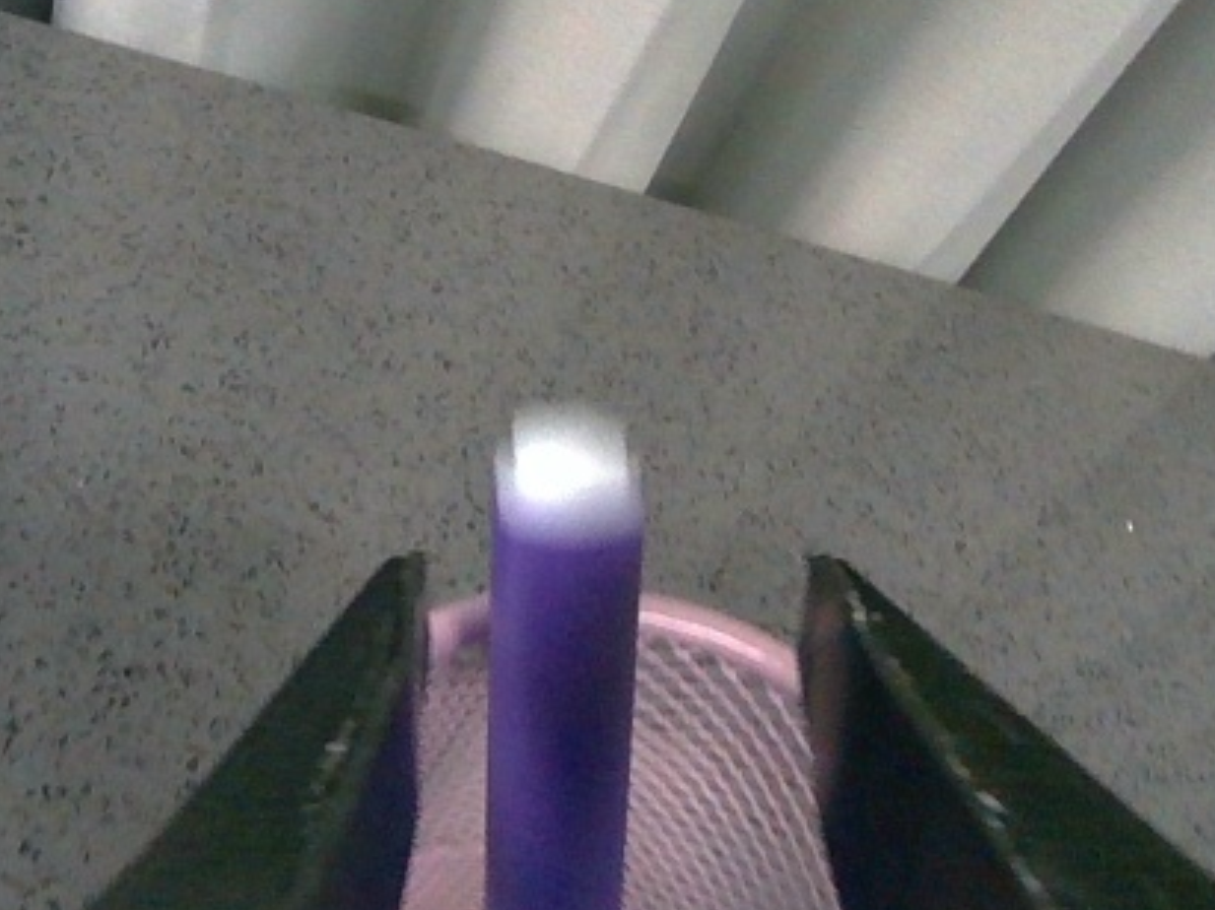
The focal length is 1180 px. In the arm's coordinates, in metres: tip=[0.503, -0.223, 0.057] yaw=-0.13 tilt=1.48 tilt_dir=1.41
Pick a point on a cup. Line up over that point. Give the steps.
Cup: at (710, 651)
Spot straight below the gripper: (560, 667)
Gap right in the image: about 0.022 m
Gap up in the image: about 0.016 m
Image right, in the arm's axes = (cos(yaw), sin(yaw)) = (cos(-0.13), sin(-0.13)) = (0.992, -0.130)
Image up, in the arm's axes = (-sin(yaw), cos(yaw)) = (0.130, 0.992)
Move = gap right * image right + gap up * image up = 0.022 * (0.992, -0.130) + 0.016 * (0.130, 0.992) = (0.024, 0.013) m
Goal = tip + move = (0.503, -0.223) + (0.024, 0.013) = (0.527, -0.210) m
Length of the move = sqrt(0.024^2 + 0.013^2) = 0.027 m
Already lined up (within 0.02 m)? 0.027 >= 0.02, so no
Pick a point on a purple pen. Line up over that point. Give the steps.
Purple pen: at (563, 751)
Spot straight below the gripper: (560, 667)
Gap right in the image: about 0.003 m
Gap up in the image: about -0.004 m
Image right, in the arm's axes = (cos(yaw), sin(yaw)) = (cos(-0.13), sin(-0.13)) = (0.992, -0.130)
Image up, in the arm's axes = (-sin(yaw), cos(yaw)) = (0.130, 0.992)
Move = gap right * image right + gap up * image up = 0.003 * (0.992, -0.130) + (-0.004) * (0.130, 0.992) = (0.002, -0.004) m
Goal = tip + move = (0.503, -0.223) + (0.002, -0.004) = (0.505, -0.227) m
Length of the move = sqrt(0.002^2 + (-0.004)^2) = 0.004 m
Already lined up (within 0.02 m)? 0.004 < 0.02, so yes
